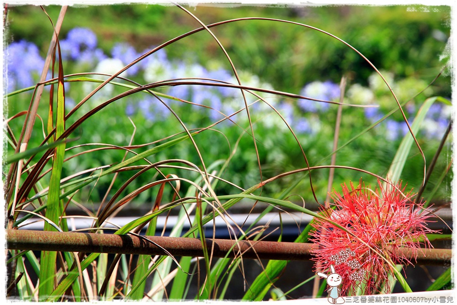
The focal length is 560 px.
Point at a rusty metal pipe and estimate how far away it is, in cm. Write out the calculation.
Position in the image: (178, 245)
Opposite edges: (9, 239), (450, 258)
Span in the image = √((450 - 9)² + (258 - 239)²) = 441 px
Physical span ≈ 67.4 cm
Distance from the camera = focal length × physical span / span in the image = 560 × 67.4 / 441 = 85.6 cm
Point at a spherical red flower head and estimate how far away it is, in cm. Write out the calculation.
Position in the image: (369, 235)
Opposite edges: (316, 270), (422, 203)
Span in the image = √((422 - 316)² + (270 - 203)²) = 125 px
Physical span ≈ 19.6 cm
Distance from the camera = focal length × physical span / span in the image = 560 × 19.6 / 125 = 87.8 cm
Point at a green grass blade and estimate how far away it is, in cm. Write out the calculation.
Position in the image: (53, 194)
Opposite edges: (44, 298), (58, 46)
Span in the image = √((58 - 44)² + (298 - 46)²) = 252 px
Physical span ≈ 39.8 cm
Distance from the camera = focal length × physical span / span in the image = 560 × 39.8 / 252 = 88.4 cm
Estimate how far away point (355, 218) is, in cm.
88.0
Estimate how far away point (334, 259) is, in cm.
87.6
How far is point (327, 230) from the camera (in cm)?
88.6
